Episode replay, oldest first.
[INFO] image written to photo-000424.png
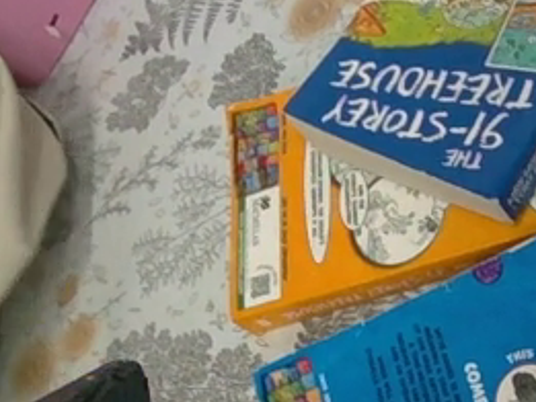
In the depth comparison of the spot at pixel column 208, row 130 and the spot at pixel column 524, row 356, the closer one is the spot at pixel column 524, row 356.
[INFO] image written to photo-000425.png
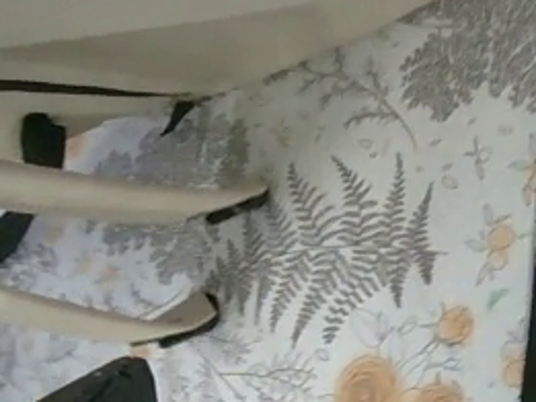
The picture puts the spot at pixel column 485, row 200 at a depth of 393 mm.
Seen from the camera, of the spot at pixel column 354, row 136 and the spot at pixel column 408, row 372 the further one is the spot at pixel column 354, row 136.
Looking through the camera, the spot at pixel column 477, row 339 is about 376 mm away.
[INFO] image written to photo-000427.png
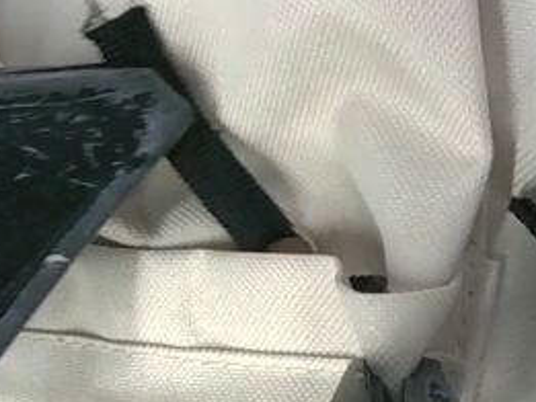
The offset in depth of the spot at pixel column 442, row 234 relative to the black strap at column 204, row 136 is -24 mm.
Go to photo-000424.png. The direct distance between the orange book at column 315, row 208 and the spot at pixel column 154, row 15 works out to 268 mm.
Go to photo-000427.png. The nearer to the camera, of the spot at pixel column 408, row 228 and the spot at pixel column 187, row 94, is the spot at pixel column 408, row 228.
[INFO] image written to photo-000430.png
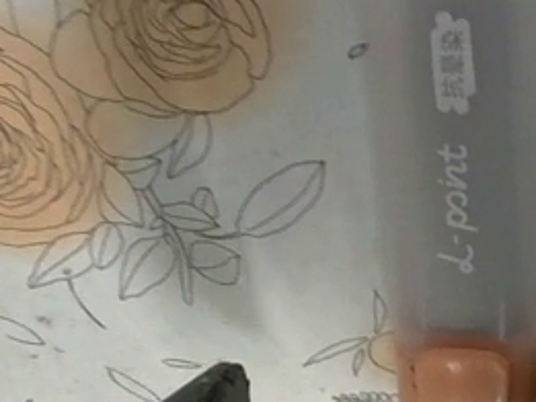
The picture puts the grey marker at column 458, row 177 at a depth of 117 mm.
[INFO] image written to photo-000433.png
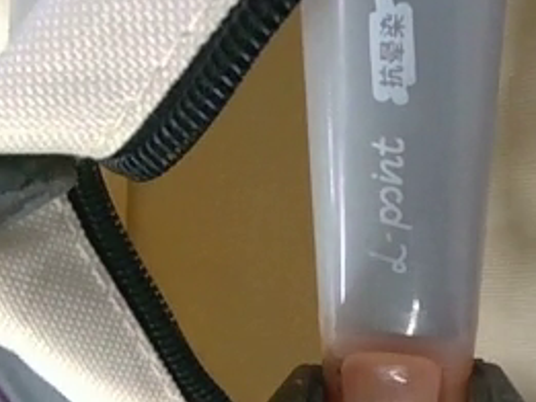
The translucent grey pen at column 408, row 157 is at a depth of 110 mm.
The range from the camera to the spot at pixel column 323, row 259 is 124 mm.
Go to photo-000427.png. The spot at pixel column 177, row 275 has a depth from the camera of 166 mm.
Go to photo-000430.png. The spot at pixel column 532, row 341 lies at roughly 133 mm from the camera.
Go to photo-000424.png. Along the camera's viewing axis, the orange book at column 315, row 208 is 464 mm out.
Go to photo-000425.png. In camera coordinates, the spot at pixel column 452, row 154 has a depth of 414 mm.
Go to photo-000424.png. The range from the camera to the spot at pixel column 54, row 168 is 609 mm.
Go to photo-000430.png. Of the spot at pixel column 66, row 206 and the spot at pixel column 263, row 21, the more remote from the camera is the spot at pixel column 66, row 206.
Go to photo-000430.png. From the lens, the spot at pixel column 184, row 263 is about 156 mm away.
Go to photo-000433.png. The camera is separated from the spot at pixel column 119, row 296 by 146 mm.
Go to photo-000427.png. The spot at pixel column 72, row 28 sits 178 mm from the camera.
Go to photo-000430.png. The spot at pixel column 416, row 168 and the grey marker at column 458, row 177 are 6 mm apart.
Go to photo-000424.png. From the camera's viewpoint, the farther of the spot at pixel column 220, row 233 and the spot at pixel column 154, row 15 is the spot at pixel column 154, row 15.
